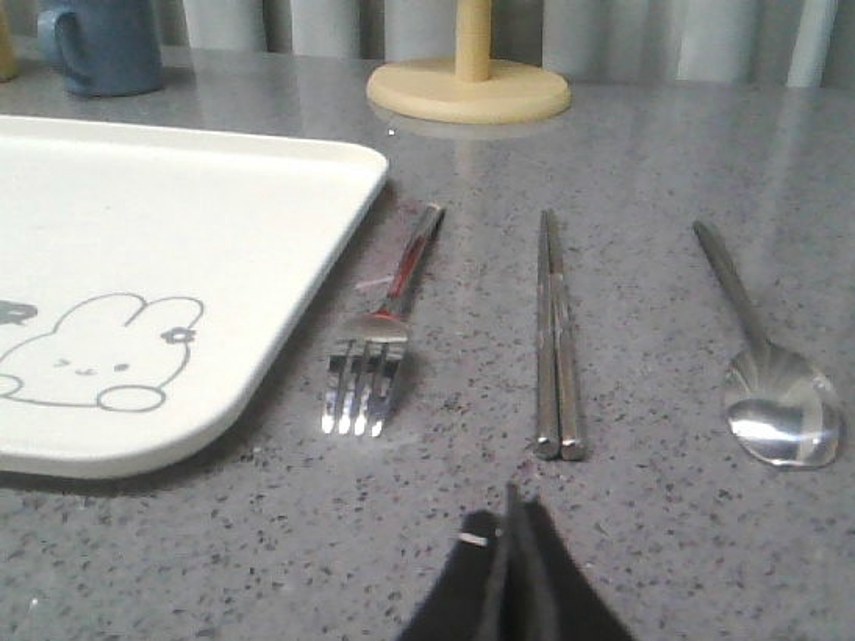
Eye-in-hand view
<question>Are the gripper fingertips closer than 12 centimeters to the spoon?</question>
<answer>No</answer>
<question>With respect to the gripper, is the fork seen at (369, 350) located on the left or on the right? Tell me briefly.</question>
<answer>Should be left.</answer>
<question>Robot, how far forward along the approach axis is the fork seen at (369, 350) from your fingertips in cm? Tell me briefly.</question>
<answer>13.4 centimeters.</answer>
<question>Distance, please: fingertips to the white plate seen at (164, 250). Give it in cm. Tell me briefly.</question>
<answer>Something like 26.6 centimeters.</answer>
